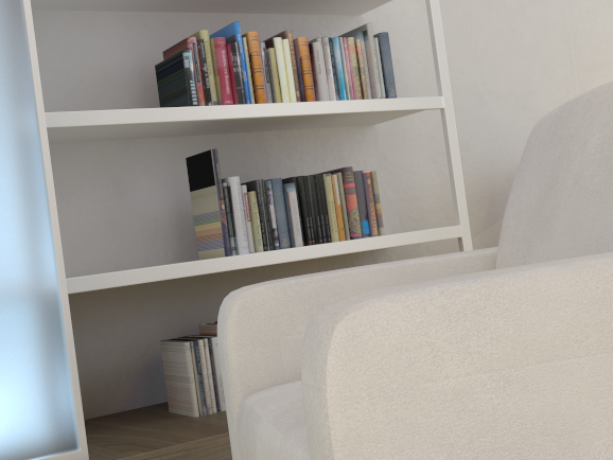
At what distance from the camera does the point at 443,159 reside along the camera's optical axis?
3.97 m

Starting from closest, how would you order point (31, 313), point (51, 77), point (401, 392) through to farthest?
point (401, 392), point (31, 313), point (51, 77)

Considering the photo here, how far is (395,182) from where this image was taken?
150 inches

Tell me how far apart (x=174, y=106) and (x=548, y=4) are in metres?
2.20

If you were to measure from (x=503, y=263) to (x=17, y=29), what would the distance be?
132 cm

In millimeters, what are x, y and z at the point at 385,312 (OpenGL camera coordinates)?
(92, -96, -1101)

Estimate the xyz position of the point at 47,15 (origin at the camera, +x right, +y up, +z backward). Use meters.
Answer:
(-0.86, 0.71, -3.07)

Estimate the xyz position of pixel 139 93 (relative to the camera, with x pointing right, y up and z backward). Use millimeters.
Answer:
(-578, 471, -3229)

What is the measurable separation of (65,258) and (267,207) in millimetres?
683

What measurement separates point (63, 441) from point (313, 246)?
3.48 feet

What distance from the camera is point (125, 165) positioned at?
3.18 meters

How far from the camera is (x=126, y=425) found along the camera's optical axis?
282cm

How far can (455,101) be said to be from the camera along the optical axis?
403 cm

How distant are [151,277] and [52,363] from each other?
1.58 ft

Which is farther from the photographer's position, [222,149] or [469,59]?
[469,59]

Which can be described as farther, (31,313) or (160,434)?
(160,434)

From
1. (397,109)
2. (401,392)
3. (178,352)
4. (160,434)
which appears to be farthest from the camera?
(397,109)

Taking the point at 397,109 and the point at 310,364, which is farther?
the point at 397,109

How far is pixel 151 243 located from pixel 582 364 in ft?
7.33

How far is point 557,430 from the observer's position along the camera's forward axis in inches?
45.0

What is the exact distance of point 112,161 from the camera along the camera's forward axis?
124 inches

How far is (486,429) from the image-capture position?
1.12 metres

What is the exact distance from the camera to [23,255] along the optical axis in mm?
2287
